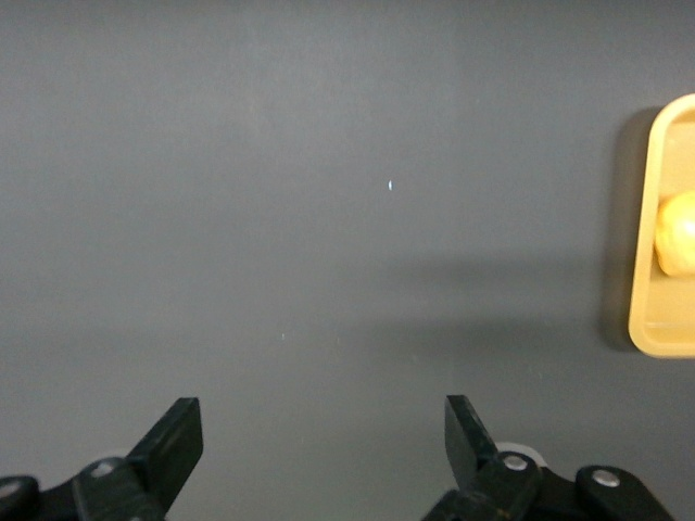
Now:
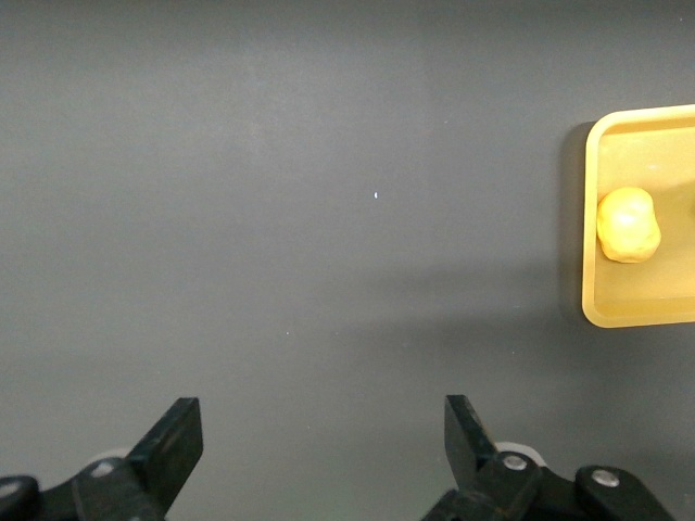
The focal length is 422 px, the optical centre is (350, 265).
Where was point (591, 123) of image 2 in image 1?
[657, 108]
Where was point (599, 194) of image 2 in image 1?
[662, 196]
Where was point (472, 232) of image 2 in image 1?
[502, 234]
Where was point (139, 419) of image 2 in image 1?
[120, 418]
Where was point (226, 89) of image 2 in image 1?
[223, 54]
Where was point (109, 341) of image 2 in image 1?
[89, 332]
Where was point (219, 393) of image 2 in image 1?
[206, 396]
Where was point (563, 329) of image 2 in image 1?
[602, 352]
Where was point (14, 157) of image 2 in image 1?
out of view
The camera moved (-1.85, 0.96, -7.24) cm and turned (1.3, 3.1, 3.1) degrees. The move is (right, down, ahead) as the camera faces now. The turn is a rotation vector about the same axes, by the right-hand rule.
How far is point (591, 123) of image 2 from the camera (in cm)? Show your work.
Match in image 1: (657, 108)
Lens distortion: small
Without the rotation = (657, 108) rotated by (-1.3, -3.1, -3.1) degrees = (613, 109)
Shift in x = 613 - 591 = 22 px
Pixels from centre = 613 - 350 = 263 px
Depth = (focal length · move right - pixels from centre · move ahead) / shift = (422 · (-1.85) - 263 · (-7.24)) / 22 = (-780.7 - (-1904.12)) / 22 = 1123.42 / 22 = 51.1 cm
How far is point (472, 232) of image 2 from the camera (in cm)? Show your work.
Match in image 1: (502, 234)
Lens distortion: small
Without the rotation = (502, 234) rotated by (-1.3, -3.1, -3.1) degrees = (475, 237)
Shift in y = 237 - 232 = 5 px, too small to triangulate
Estimated depth ≈ 54.3 cm
